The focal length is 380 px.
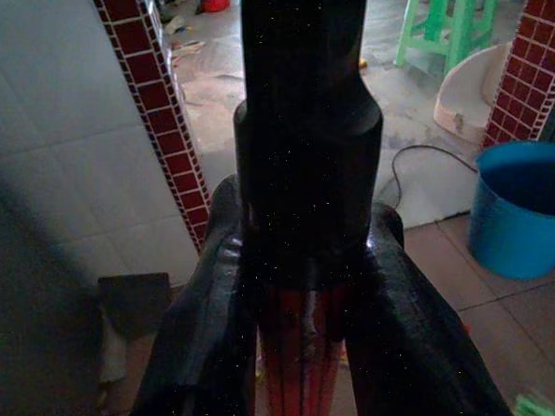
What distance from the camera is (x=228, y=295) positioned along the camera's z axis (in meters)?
0.063

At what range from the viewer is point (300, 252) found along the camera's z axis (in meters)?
0.079

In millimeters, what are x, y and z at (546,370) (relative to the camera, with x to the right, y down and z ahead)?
(567, 344, 810)

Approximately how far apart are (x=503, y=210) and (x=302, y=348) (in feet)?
2.982

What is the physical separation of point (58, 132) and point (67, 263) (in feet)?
1.209

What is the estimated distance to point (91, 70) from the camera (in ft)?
2.092

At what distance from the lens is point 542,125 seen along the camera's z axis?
3.371 feet

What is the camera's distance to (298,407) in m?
0.101

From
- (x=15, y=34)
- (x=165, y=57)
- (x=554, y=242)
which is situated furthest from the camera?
(x=554, y=242)

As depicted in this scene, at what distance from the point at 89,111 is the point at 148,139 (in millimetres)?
113

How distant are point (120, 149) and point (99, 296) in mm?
444

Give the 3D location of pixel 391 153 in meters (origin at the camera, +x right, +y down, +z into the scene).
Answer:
(0.410, -0.194, 1.372)

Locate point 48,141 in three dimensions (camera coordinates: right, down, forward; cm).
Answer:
(-43.0, -12.4, 70.8)

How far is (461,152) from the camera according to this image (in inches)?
52.06

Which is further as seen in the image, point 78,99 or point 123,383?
point 123,383

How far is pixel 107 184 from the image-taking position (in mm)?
798

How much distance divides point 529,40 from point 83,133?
108.5 cm

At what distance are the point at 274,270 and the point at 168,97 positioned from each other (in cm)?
68.2

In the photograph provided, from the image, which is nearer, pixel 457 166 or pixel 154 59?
pixel 154 59

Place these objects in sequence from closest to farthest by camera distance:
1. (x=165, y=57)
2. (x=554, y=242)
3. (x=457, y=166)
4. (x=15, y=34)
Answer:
1. (x=15, y=34)
2. (x=165, y=57)
3. (x=554, y=242)
4. (x=457, y=166)

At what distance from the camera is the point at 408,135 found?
1.437 metres

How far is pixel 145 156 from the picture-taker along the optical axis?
0.771 metres

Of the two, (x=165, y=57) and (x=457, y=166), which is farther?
(x=457, y=166)
